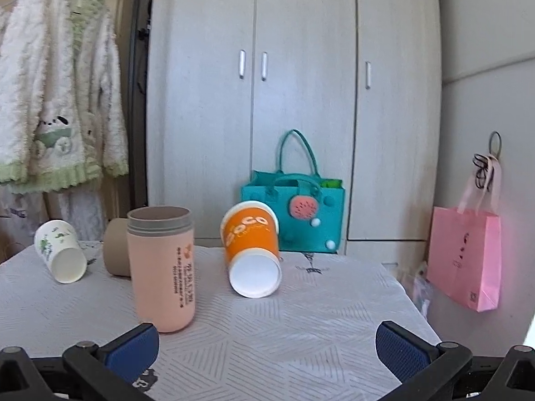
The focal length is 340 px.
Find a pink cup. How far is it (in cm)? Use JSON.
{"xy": [160, 234], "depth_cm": 27.2}
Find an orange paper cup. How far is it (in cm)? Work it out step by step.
Pixel: (248, 230)
Edges: (225, 251), (278, 248)
Apparent span = √((278 − 225)² + (251 − 248)²) = 53 px
True span ≈ 6.5 cm
Depth = focal length × true span / apparent span = 340 × 6.5 / 53 = 41.7 cm
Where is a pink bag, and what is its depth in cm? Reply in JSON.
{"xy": [465, 251], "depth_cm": 85.9}
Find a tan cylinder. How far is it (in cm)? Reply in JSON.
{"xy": [115, 238], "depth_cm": 38.5}
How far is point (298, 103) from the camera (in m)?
1.035
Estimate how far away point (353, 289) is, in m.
0.423
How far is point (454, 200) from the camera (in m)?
1.063
